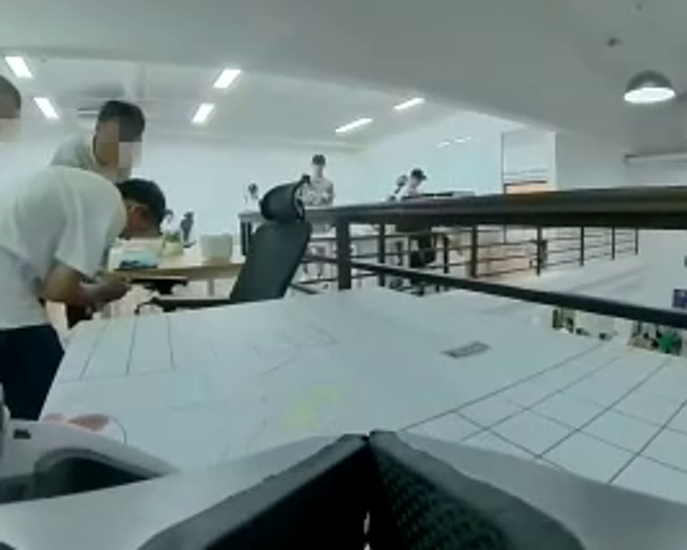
[request] Need depth of the spot at pixel (143, 409) from the camera. Answer in cm. Don't use digits.
[reply] forty-five centimetres
[request] Can you tell me which is farther away, the spot at pixel (481, 63) or the spot at pixel (365, 305)?
[reply] the spot at pixel (481, 63)
[request] the spot at pixel (349, 396) or the spot at pixel (391, 73) nearer to camera
[reply] the spot at pixel (349, 396)
[request] How far away from the viewer does the spot at pixel (19, 352) sit, in cm? Don't use digits.
[reply] ninety-two centimetres
[request] Work out how far the spot at pixel (300, 9) is from the camera's viewpoint. Answer in cm. Don't use digits.
[reply] two hundred seventy-two centimetres
[request] How far are the spot at pixel (391, 73) and the spot at pixel (365, 305) from each other, in cm? Don't use digits.
[reply] two hundred ninety-nine centimetres
[request] How much is the distance from the spot at pixel (143, 409) to the spot at pixel (349, 396), in cm? Don't use digits.
[reply] twenty-five centimetres
